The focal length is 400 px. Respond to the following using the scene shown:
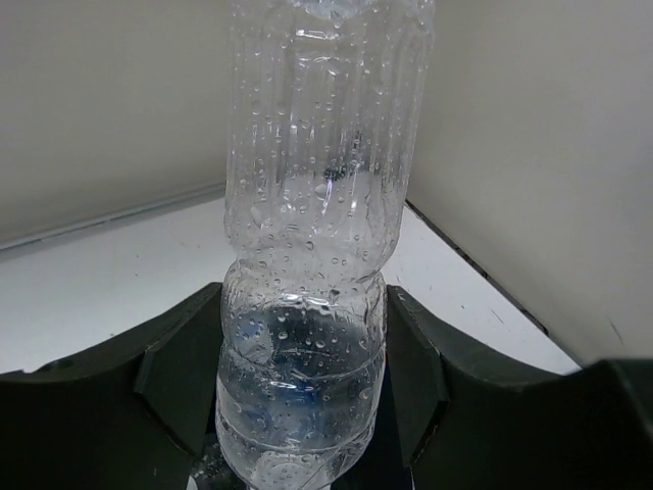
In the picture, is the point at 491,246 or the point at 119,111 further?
the point at 491,246

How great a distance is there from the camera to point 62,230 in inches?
22.76

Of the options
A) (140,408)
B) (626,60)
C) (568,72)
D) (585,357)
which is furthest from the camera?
(585,357)

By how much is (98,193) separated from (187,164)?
0.471 ft

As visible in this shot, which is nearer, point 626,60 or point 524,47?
point 626,60

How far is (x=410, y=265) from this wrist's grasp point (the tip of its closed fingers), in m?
0.596

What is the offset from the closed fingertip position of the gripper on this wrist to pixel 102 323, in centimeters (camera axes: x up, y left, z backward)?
(-7.7, 26.8, -35.3)

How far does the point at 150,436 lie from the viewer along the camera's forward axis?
6.7cm

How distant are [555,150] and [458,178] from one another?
0.191 m

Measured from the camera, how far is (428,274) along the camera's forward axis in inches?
28.33

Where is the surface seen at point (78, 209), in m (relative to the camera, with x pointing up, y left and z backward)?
(0.058, 0.358, -0.591)

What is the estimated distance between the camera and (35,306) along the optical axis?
1.616 feet

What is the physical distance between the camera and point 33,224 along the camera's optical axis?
55.9cm

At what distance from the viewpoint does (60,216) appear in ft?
1.899

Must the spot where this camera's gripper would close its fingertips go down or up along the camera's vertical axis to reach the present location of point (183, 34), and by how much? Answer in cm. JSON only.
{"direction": "up", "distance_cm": 29.4}

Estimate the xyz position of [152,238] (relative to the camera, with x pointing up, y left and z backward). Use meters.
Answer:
(0.016, 0.254, -0.610)

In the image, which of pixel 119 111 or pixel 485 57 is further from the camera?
pixel 485 57

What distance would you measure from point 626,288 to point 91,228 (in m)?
0.850

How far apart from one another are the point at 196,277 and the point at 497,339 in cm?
49.1

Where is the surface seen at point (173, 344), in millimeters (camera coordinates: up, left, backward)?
(-22, 33, -92)

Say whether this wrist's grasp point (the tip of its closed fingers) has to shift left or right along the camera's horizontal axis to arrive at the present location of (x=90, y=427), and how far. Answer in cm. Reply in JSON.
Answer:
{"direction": "left", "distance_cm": 2.7}

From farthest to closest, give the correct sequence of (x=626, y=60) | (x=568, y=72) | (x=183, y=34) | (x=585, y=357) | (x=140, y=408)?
1. (x=585, y=357)
2. (x=568, y=72)
3. (x=626, y=60)
4. (x=183, y=34)
5. (x=140, y=408)

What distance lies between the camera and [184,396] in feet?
0.270

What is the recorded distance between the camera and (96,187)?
0.586 m

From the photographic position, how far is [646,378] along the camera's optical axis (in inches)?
1.29

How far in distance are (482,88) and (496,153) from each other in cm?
12.0

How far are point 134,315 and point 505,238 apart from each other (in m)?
0.668
